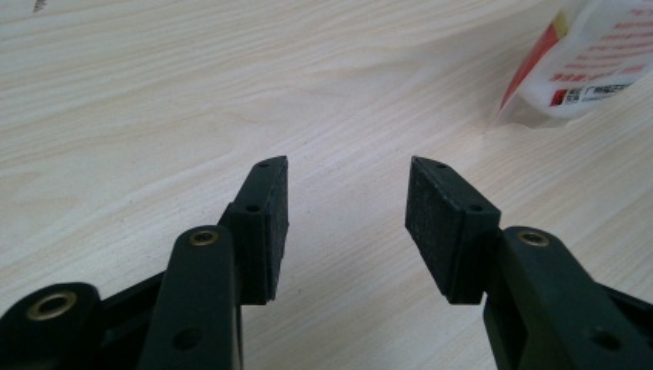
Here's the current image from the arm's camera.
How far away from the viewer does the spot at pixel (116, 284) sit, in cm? roughly 13.4 cm
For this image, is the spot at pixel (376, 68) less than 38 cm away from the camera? yep
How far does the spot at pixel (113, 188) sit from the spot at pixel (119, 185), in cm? roughly 0.3 cm
